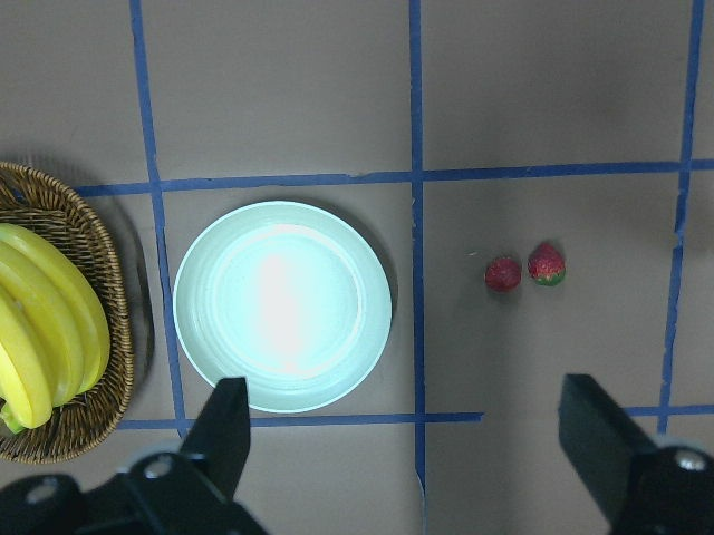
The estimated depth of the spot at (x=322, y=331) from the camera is 49.1 cm.
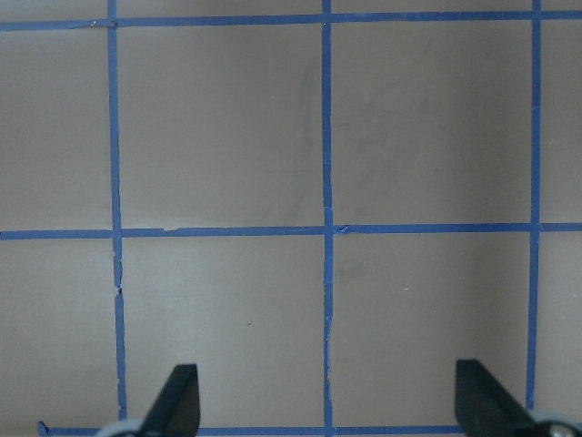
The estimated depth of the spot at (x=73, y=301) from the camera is 49.1 cm.
